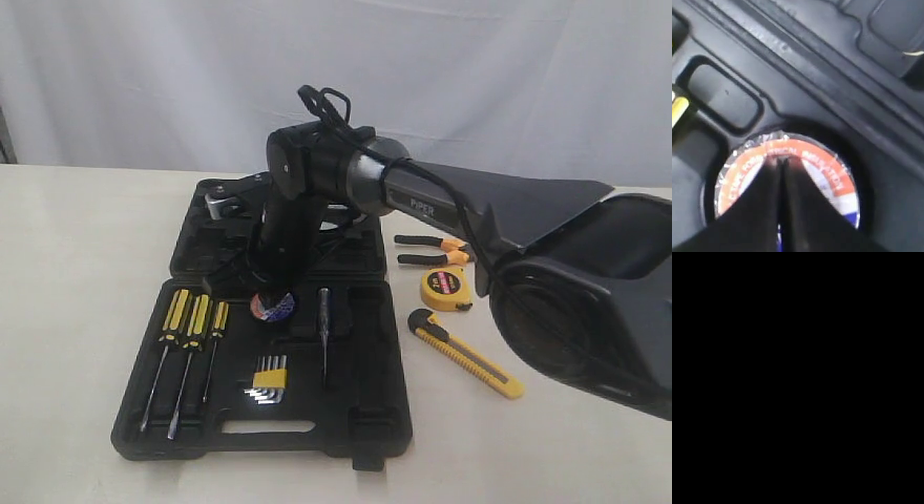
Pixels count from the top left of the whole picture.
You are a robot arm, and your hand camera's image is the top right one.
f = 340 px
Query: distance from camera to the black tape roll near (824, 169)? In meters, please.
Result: Approximately 0.118 m.
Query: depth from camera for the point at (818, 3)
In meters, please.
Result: Approximately 0.112 m.
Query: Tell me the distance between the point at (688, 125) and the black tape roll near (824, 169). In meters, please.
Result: Approximately 0.057 m.
